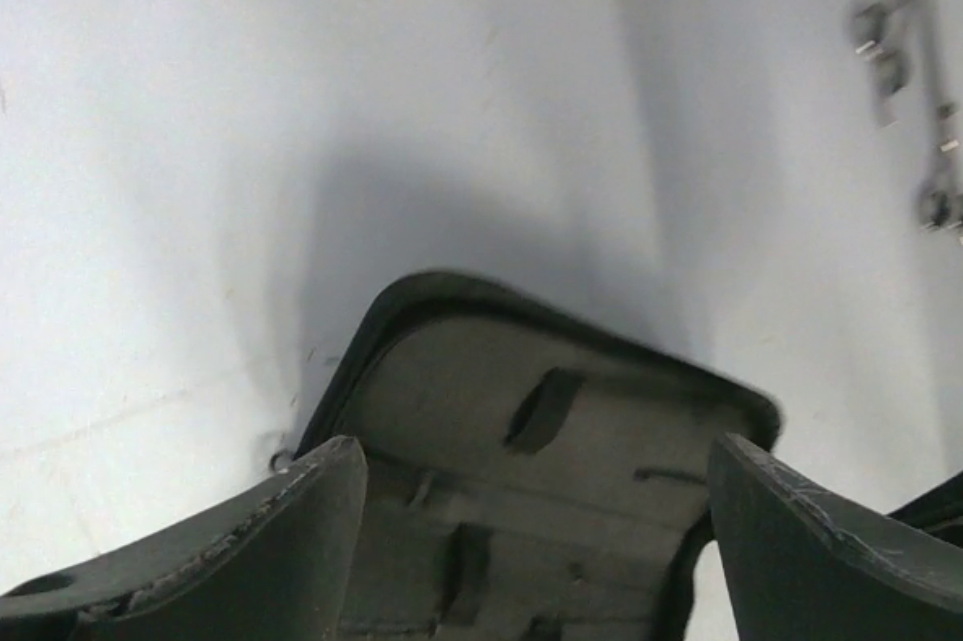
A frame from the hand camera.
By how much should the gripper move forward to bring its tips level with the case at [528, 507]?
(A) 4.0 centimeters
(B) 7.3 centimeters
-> B
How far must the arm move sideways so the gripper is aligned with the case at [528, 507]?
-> left 0.4 centimeters
